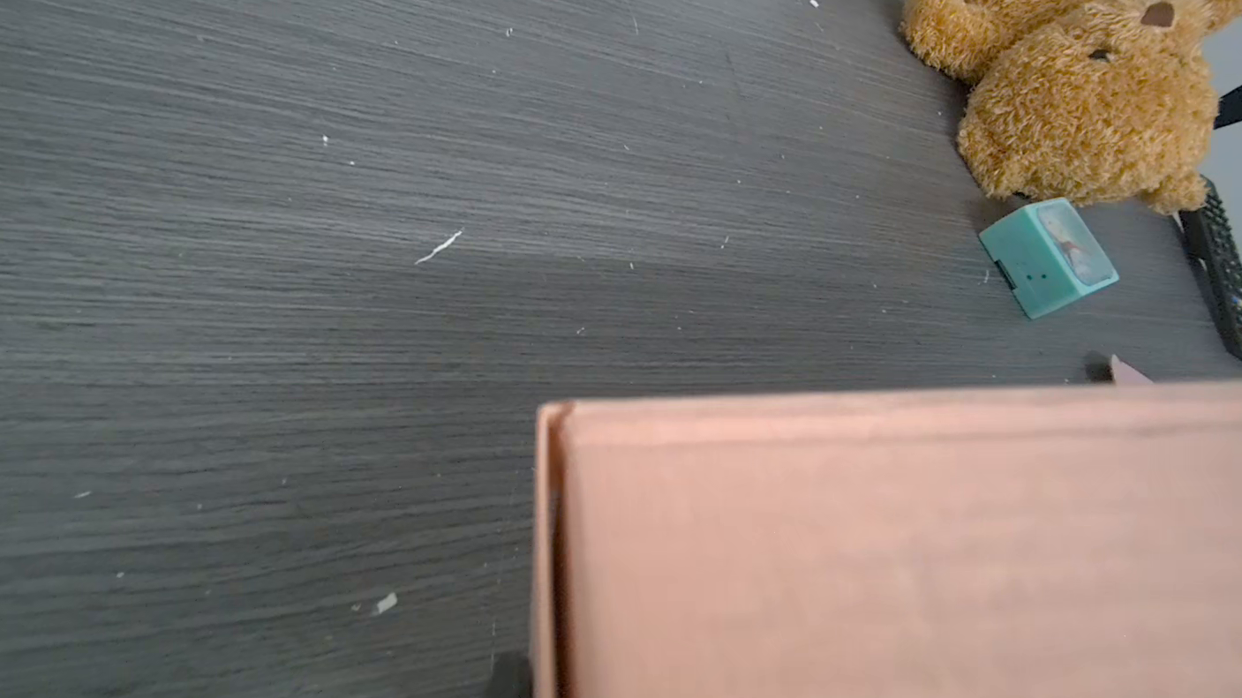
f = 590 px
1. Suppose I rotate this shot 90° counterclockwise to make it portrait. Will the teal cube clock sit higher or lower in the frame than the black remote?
lower
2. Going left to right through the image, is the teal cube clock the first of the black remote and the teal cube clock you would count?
yes
